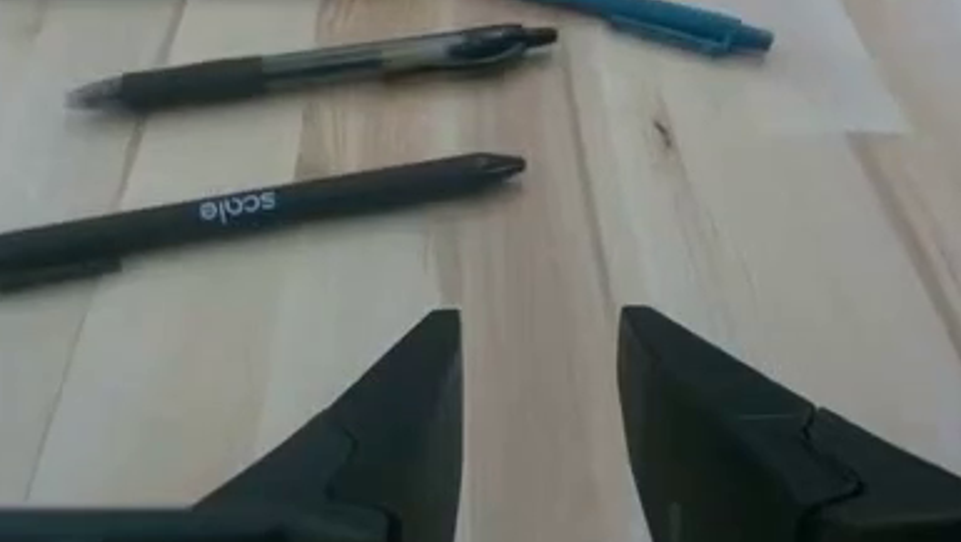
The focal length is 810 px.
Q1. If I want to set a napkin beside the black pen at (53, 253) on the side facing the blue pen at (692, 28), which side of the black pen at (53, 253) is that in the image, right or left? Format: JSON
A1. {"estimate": "right"}

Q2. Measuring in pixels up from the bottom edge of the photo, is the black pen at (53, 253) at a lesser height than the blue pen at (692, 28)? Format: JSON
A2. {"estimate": "yes"}

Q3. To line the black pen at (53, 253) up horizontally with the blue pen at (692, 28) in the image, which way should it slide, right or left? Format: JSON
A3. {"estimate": "right"}

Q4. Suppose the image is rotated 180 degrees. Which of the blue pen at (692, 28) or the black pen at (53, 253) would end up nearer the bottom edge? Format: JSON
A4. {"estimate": "the blue pen"}

